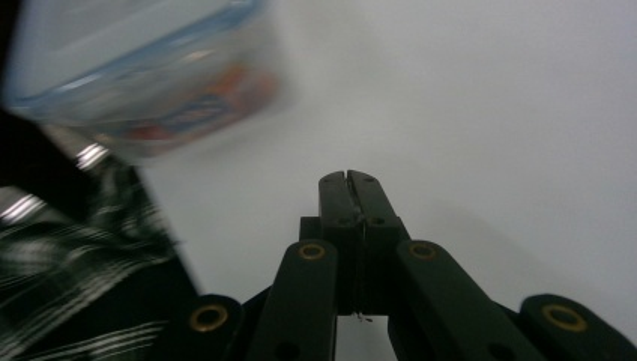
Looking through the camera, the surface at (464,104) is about 16 cm away.
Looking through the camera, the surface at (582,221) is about 13 cm away.
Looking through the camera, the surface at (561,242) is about 13 cm away.
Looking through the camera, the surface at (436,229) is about 14 cm away.
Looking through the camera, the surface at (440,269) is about 6 cm away.
